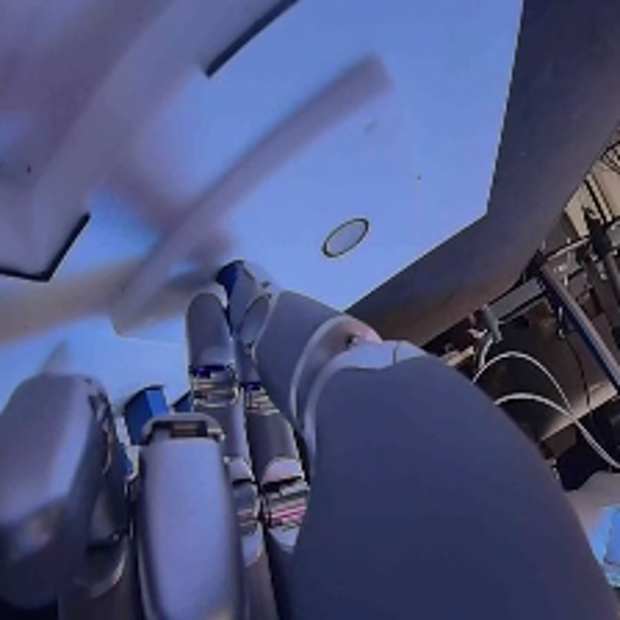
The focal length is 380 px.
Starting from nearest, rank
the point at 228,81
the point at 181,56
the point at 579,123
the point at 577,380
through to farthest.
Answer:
the point at 181,56 < the point at 228,81 < the point at 579,123 < the point at 577,380

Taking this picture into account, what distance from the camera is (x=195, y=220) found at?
0.11 meters

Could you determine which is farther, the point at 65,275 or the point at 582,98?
the point at 582,98

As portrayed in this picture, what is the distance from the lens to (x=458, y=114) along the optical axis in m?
0.14

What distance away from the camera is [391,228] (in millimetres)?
187

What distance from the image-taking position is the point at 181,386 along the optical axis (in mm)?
201

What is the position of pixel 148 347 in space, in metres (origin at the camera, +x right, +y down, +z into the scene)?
(-0.070, 0.011, 0.154)

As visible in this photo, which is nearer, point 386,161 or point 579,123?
point 386,161

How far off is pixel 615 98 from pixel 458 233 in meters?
0.13

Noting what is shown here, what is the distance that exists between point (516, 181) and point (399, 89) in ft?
0.50

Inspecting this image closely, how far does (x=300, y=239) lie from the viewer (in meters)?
0.15

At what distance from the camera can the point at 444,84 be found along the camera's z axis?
0.12m

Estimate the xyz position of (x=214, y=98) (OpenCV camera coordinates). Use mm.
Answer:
(-22, -41, 84)

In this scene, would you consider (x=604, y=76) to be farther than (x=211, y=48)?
Yes

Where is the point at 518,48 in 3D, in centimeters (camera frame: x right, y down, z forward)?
(7.3, -8.2, 11.7)

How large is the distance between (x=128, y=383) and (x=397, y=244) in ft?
0.50

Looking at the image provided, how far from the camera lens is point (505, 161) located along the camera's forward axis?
0.630 ft

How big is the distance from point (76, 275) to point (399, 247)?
0.554 feet

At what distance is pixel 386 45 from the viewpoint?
0.10 m

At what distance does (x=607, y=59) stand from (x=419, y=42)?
12.8 centimetres

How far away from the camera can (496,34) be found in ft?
0.35

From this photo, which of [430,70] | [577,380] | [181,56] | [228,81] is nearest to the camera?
[181,56]

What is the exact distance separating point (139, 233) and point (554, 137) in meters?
0.22
